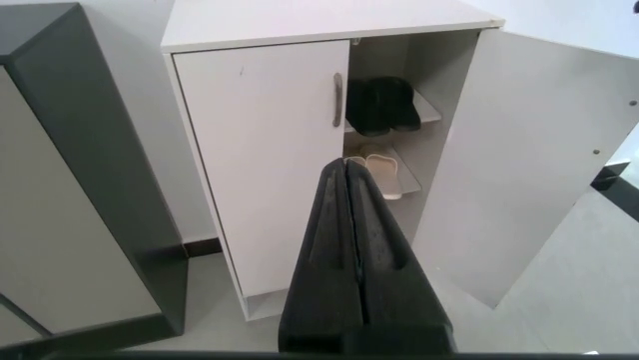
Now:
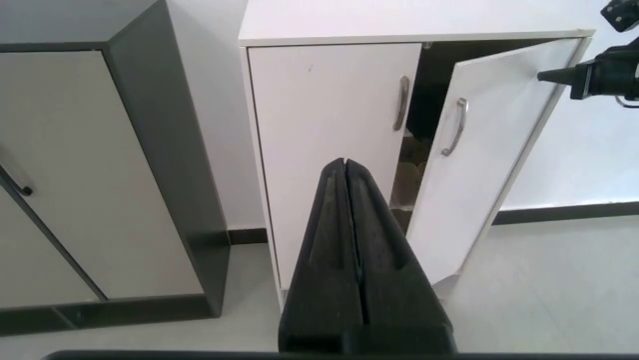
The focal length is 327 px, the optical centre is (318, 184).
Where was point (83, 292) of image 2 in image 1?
[22, 331]
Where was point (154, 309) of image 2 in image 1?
[108, 337]
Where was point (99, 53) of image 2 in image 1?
[3, 68]
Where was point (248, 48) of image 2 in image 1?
[173, 54]
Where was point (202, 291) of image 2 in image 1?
[159, 310]
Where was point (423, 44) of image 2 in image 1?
[352, 40]
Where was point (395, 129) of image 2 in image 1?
[335, 125]
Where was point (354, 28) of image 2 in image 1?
[282, 28]
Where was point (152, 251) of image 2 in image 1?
[97, 276]
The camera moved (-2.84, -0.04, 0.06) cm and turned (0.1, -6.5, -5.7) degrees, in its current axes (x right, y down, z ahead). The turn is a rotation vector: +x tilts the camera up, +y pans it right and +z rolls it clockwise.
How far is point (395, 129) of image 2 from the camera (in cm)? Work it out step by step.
Same point in image 1: (335, 125)
Lens distortion: small
With the camera's turn undone = (335, 125) rotated by (-0.1, 6.5, 5.7) degrees = (378, 129)
Shift in x = 378 − 395 = -17 px
Pixels from centre = 378 − 318 = 60 px
Depth = (focal length × move right − pixels from centre × move ahead) / shift = (327 × (-2.84) − 60 × 0.06) / (-17) = (-928.68 − 3.6) / (-17) = -932.28 / (-17) = 54.8 cm
